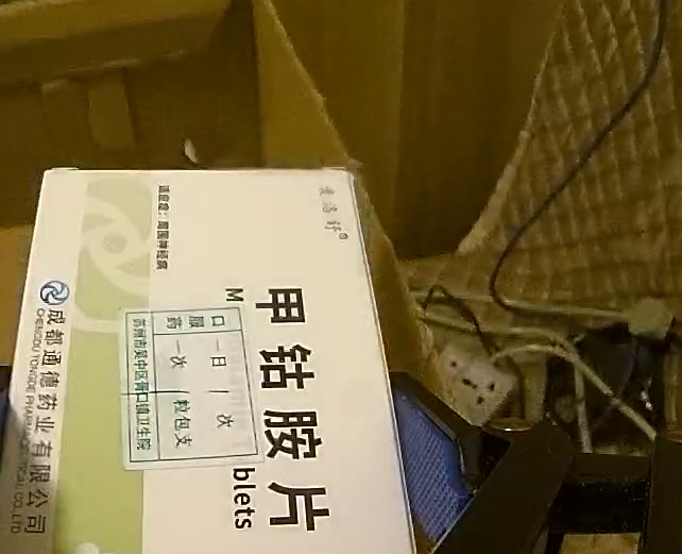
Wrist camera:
pixel (94, 220) camera distance (cm) = 15
depth of pixel (109, 374) (cm) = 13
farther from lens, pixel (32, 134) or pixel (123, 180) = pixel (32, 134)
farther of pixel (289, 266) and pixel (153, 484) = pixel (289, 266)
